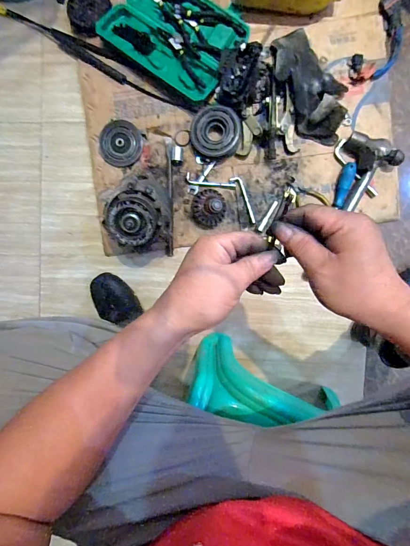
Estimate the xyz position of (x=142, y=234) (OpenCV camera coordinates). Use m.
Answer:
(-0.120, -0.074, 0.591)

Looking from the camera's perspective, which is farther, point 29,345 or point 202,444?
point 202,444

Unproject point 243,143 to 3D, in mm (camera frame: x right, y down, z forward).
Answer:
(88, -295, 705)

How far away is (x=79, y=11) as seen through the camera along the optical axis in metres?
0.718

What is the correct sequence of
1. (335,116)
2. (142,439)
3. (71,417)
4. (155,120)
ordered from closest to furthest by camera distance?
(71,417), (142,439), (335,116), (155,120)

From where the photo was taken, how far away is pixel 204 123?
691 millimetres

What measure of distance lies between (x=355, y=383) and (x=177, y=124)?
0.751 metres

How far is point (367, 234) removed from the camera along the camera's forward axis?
0.240 m

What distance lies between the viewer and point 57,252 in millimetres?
774

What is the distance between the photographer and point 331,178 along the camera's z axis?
27.69 inches

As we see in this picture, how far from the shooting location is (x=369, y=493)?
0.324 meters

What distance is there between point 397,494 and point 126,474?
287mm

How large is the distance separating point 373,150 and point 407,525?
645 millimetres

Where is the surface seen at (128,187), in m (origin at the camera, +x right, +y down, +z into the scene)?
(-0.145, -0.162, 0.584)

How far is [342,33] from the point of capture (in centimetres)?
69.3

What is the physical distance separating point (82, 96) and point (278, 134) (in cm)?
48.2

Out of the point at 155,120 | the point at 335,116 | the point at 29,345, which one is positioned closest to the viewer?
the point at 29,345

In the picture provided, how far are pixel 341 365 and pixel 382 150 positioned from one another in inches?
19.56

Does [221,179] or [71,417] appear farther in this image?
[221,179]

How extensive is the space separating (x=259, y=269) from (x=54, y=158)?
691mm

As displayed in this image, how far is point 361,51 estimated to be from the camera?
694 mm

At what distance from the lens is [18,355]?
12.36 inches
